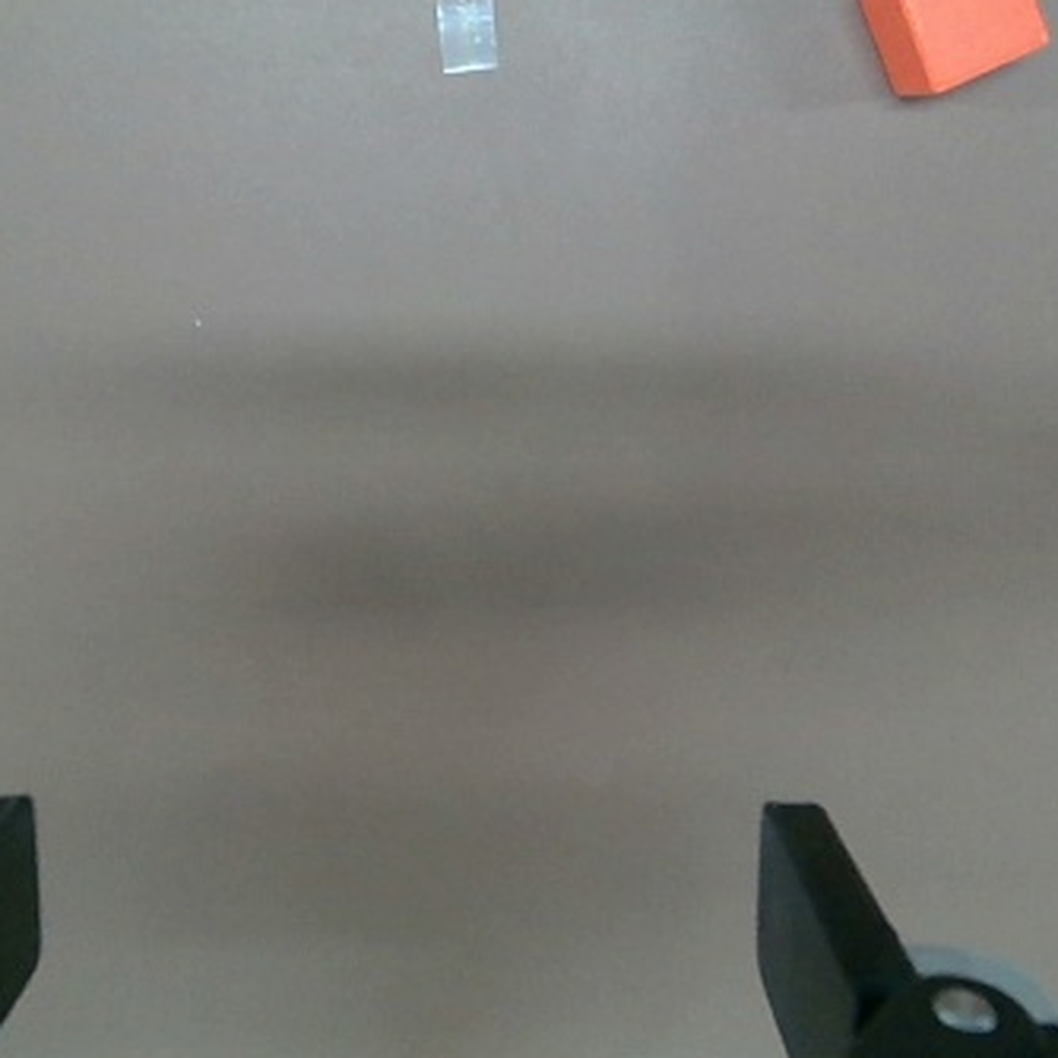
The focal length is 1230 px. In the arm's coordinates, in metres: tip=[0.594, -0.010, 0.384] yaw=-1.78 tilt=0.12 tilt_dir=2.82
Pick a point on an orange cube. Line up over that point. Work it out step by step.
Orange cube: pixel (958, 17)
Where the gripper would land: (467, 322)
Gap right in the picture ≈ 0.193 m
Gap up in the picture ≈ 0.126 m
Picture right, in the arm's axes = (cos(yaw), sin(yaw)) = (cos(-1.78), sin(-1.78)) = (-0.208, -0.978)
Picture up, in the arm's axes = (-sin(yaw), cos(yaw)) = (0.978, -0.208)
Move = gap right × picture right + gap up × picture up = 0.193 × (-0.208, -0.978) + 0.126 × (0.978, -0.208) = (0.083, -0.215) m
Target = tip + move = (0.594, -0.010) + (0.083, -0.215) = (0.677, -0.225) m
Length of the move = √(0.083² + (-0.215)²) = 0.230 m
Already lined up (within 0.02 m)? 0.230 ≥ 0.02, so no
